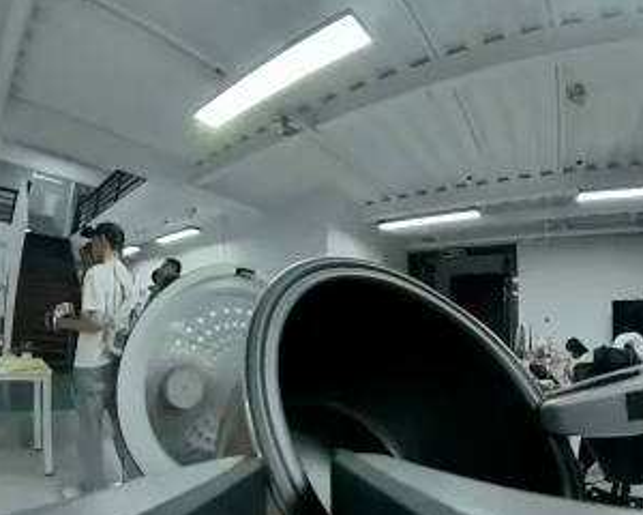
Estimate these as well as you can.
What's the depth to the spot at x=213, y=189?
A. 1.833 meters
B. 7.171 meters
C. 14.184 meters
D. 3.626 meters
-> D
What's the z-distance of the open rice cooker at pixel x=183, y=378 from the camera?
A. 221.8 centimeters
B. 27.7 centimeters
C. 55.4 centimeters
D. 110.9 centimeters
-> B
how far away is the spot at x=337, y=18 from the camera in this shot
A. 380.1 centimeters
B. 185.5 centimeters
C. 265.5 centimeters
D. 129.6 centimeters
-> D
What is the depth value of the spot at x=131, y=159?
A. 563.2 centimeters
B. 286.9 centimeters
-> B
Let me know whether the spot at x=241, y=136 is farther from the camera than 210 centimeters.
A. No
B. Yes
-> B
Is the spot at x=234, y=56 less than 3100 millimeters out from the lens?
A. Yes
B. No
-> A
